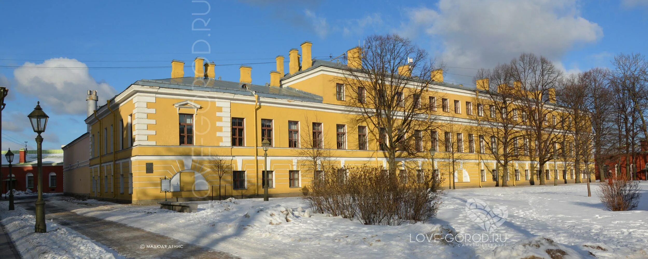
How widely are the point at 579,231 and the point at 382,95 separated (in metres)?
24.4

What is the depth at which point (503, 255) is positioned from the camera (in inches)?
294

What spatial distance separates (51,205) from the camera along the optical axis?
27.3 meters

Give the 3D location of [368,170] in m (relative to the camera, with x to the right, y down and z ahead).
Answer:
(1.34, 1.22, 14.12)

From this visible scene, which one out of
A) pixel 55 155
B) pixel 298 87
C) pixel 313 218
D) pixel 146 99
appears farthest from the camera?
pixel 55 155

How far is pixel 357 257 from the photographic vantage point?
8539 millimetres

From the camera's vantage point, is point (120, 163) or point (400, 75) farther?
point (400, 75)

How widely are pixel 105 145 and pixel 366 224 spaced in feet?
86.2

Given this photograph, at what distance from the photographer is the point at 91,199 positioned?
111 ft

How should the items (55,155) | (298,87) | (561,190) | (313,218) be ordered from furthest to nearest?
(55,155)
(298,87)
(561,190)
(313,218)

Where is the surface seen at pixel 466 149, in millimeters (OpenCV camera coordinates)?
(13336, 1852, 43750)

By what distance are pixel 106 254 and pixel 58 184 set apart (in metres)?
61.0

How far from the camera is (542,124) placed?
47.3 metres

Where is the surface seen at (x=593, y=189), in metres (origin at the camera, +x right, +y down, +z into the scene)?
(17.90, 3.98, 31.08)

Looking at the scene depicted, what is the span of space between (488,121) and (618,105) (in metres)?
15.5

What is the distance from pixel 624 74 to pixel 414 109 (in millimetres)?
26613

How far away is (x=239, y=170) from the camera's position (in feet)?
95.2

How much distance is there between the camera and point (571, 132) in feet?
125

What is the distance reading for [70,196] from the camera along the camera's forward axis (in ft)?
147

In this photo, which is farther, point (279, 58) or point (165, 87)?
point (279, 58)

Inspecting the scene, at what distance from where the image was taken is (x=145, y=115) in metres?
26.0

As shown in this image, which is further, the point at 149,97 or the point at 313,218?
the point at 149,97

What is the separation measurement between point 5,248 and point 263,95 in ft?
67.9
